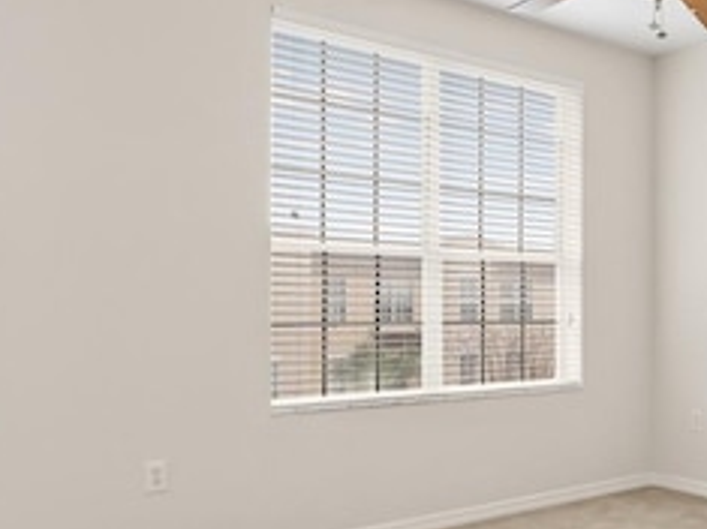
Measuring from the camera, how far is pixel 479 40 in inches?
184

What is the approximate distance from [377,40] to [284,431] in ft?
6.13

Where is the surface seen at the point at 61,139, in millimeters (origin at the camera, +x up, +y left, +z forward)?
(447, 1005, 3686)

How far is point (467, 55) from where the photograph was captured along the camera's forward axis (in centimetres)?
465

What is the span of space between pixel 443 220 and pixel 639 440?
1842 mm

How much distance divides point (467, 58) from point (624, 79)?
112 centimetres

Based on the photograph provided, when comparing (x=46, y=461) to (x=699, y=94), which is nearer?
(x=46, y=461)

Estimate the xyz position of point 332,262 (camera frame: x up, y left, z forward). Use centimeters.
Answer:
(0, 6, 430)

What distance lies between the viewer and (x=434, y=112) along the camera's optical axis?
4.61m

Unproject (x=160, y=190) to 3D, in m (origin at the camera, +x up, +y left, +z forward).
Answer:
(0.28, 0.71, 3.87)

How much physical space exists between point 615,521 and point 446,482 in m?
0.87

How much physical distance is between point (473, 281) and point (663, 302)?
1.27 metres

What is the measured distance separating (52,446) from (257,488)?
0.82 meters

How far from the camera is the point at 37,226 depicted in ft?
11.9

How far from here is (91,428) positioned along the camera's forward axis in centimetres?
371

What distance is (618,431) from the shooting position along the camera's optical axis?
5.06 metres

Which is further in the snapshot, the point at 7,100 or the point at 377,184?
the point at 377,184

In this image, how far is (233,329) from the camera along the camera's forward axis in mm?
3998

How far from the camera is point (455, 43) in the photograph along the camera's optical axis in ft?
15.2

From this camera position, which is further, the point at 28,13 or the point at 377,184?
the point at 377,184

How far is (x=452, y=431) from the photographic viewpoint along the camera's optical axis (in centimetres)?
450
